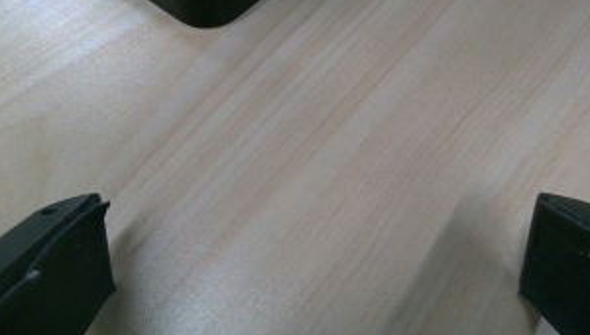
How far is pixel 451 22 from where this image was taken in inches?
5.50

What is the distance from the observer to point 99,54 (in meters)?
0.13

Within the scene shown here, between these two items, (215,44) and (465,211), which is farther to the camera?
(215,44)

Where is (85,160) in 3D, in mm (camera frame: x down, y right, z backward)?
(-2, -55, -109)

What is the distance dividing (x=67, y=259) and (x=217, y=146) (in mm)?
53

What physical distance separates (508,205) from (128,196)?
0.10m

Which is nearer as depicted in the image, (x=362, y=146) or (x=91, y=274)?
(x=91, y=274)

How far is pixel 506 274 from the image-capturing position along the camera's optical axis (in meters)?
0.10

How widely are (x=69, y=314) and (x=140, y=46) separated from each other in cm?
8.6

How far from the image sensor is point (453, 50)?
13.4cm

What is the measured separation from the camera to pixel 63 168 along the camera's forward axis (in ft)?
0.35

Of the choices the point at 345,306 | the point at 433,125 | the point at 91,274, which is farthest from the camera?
the point at 433,125

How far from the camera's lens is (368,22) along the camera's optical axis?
0.14m

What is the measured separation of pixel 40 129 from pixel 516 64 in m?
0.14

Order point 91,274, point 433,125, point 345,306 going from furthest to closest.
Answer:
point 433,125 → point 345,306 → point 91,274

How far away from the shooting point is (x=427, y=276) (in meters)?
0.10

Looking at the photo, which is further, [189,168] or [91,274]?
[189,168]

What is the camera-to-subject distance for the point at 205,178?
0.11 metres

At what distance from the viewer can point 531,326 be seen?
9.7 centimetres

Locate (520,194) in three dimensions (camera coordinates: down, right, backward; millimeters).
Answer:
(7, 58, -112)

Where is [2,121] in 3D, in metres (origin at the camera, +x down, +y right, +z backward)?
(-0.013, -0.080, -0.113)

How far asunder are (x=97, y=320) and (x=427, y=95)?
0.10m
